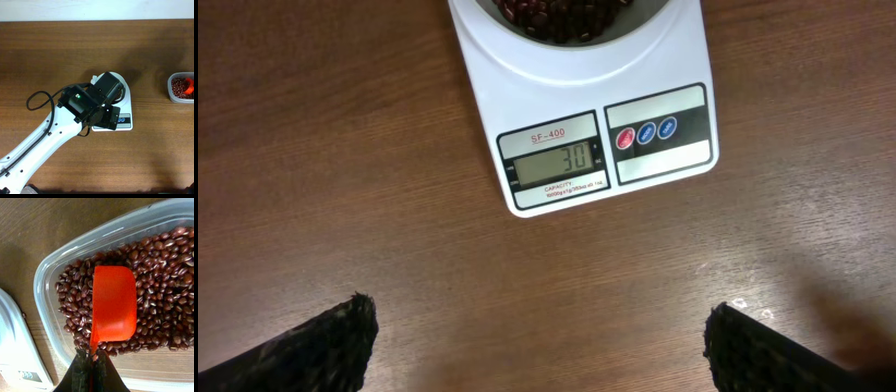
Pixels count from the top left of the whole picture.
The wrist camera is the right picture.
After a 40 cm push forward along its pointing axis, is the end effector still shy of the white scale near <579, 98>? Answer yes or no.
No
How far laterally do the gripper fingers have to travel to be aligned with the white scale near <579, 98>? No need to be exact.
2 cm to the right
